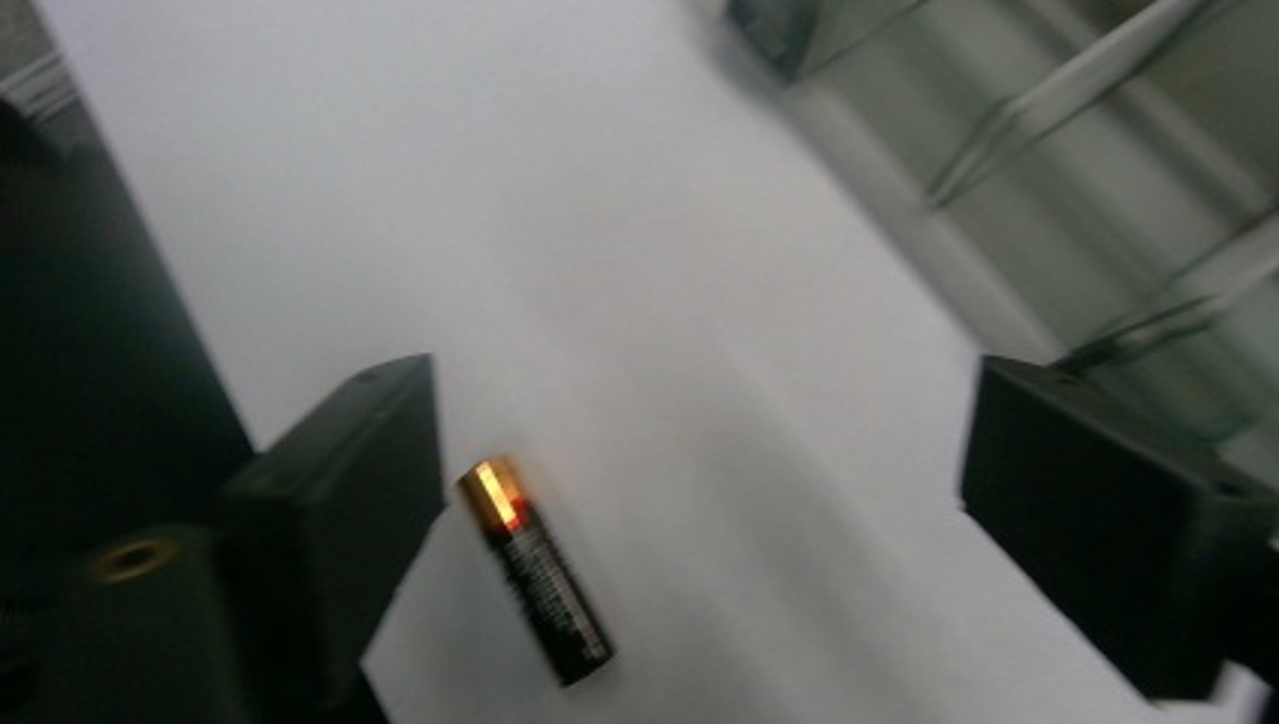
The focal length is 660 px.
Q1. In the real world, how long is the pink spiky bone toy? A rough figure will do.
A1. Not found.

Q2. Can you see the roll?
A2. No.

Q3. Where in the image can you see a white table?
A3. (680, 303)

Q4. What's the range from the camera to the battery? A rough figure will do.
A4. Around 14 centimetres.

